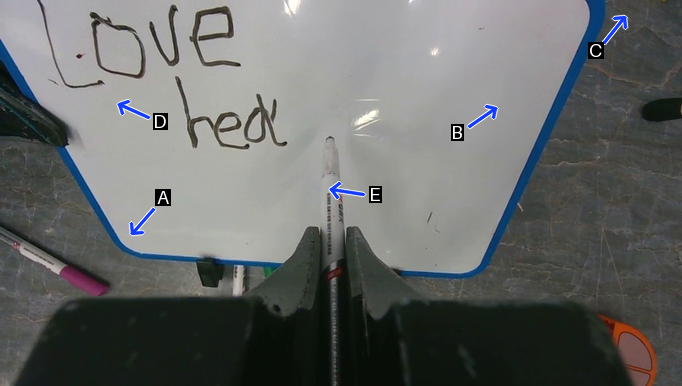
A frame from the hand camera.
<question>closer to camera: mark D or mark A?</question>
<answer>Mark D.</answer>
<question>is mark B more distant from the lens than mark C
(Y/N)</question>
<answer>N.</answer>
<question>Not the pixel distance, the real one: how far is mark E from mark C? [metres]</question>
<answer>0.362 m.</answer>
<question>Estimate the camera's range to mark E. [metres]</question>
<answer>0.150 m.</answer>
